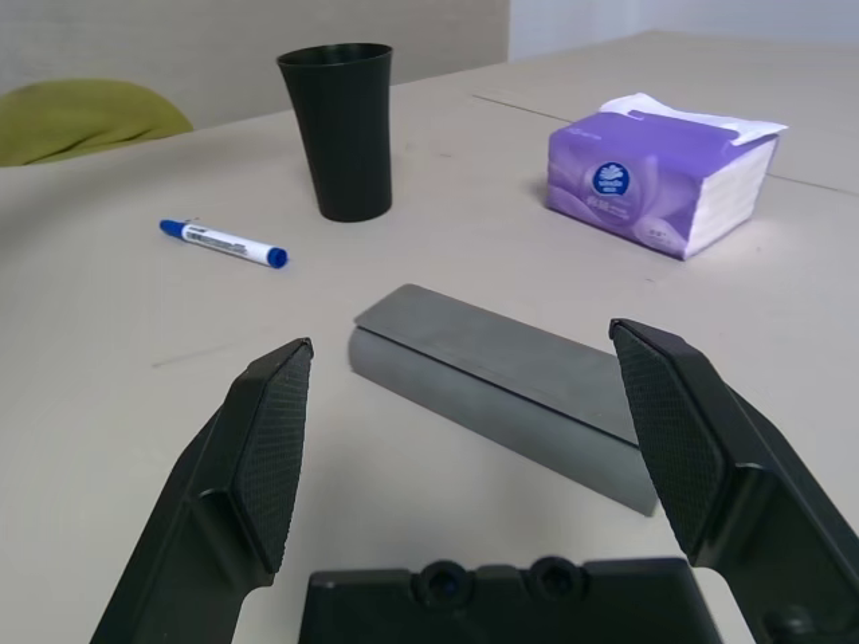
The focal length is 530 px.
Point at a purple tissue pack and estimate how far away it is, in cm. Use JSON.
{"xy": [665, 183], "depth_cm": 32.7}
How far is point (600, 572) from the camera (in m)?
0.062
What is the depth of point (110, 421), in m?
0.257
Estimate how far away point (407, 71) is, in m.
1.210
